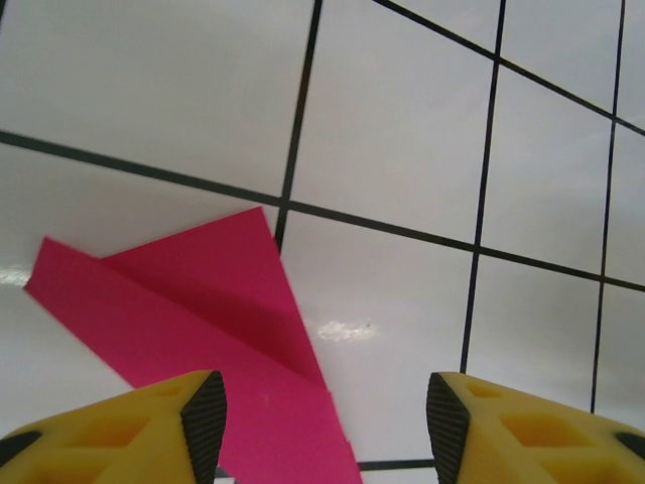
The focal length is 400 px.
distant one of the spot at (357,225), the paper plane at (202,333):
The spot at (357,225).
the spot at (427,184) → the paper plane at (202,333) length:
11.6 cm.
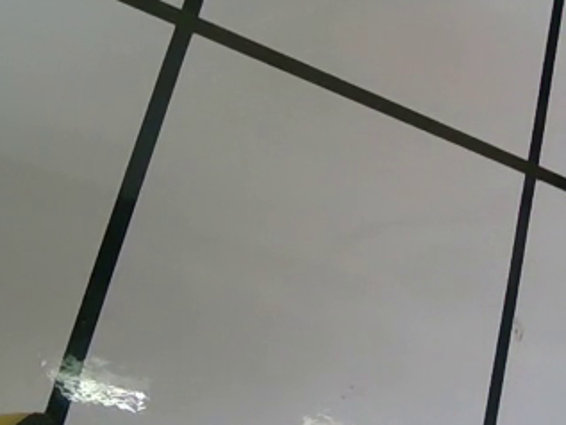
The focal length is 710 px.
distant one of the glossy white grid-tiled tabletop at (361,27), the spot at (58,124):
The glossy white grid-tiled tabletop at (361,27).
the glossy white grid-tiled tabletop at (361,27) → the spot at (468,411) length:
10.0 cm.
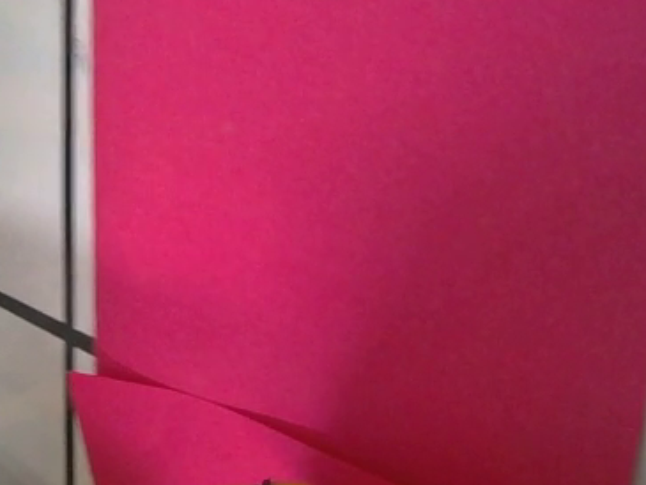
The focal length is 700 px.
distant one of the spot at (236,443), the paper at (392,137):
The spot at (236,443).
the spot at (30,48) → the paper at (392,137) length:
8.5 cm.
